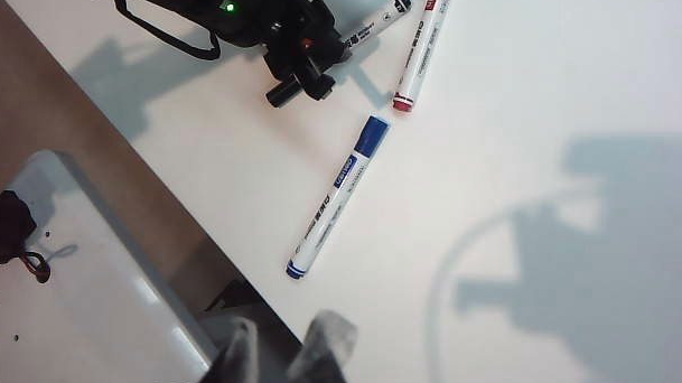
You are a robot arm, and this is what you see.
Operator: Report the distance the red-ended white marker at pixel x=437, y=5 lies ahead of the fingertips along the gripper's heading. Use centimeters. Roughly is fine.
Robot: Approx. 33 cm.
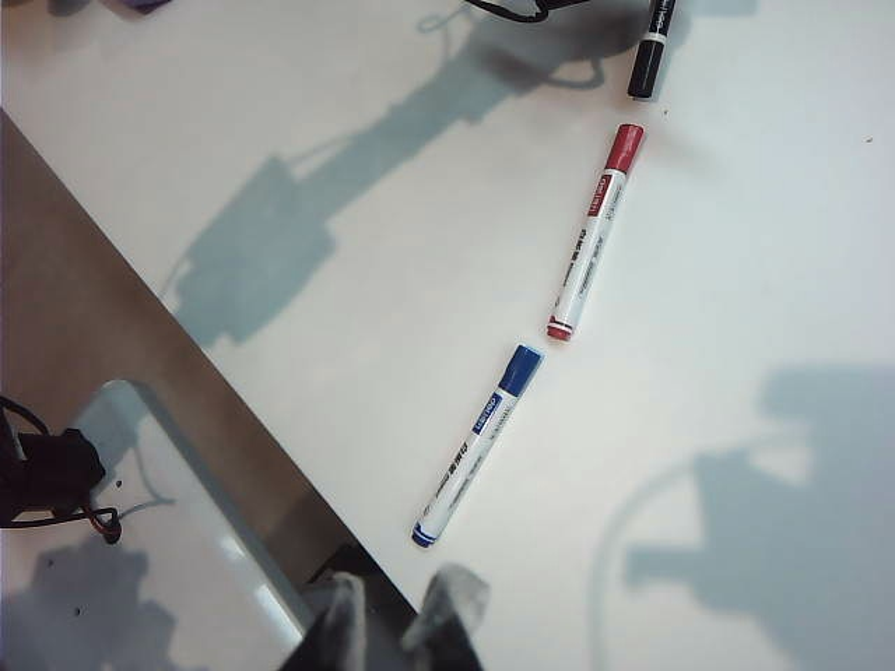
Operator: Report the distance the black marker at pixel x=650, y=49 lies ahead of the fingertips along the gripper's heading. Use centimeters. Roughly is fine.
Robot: Approx. 37 cm.
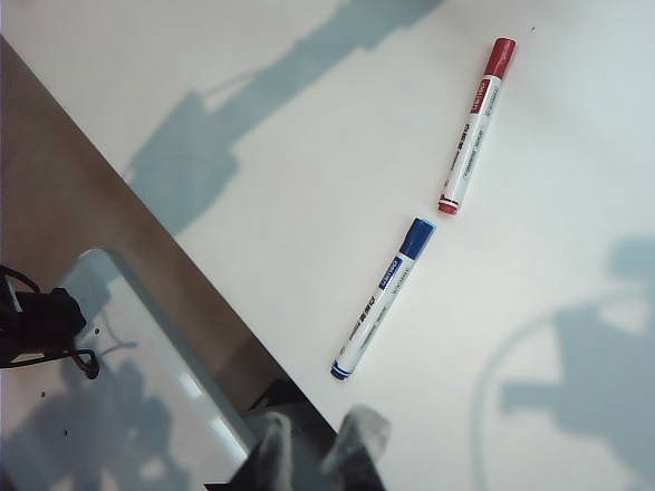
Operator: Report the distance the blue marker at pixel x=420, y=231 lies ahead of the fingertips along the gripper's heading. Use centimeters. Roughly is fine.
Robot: Approx. 28 cm.
